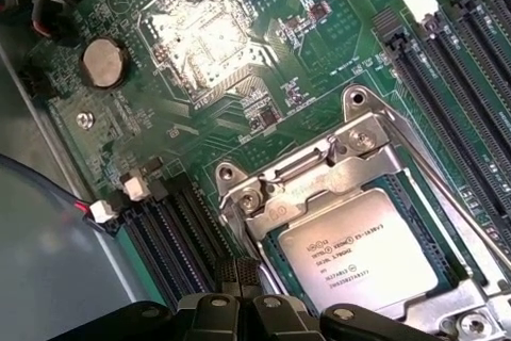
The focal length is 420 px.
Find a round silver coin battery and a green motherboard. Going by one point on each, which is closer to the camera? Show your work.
Round silver coin battery: pixel (103, 63), depth ≈ 17.2 cm
Green motherboard: pixel (290, 63), depth ≈ 14.8 cm
Comparison: 14.8 < 17.2
Answer: green motherboard
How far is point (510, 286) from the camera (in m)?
0.128
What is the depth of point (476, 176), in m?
0.128
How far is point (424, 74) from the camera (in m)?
0.128
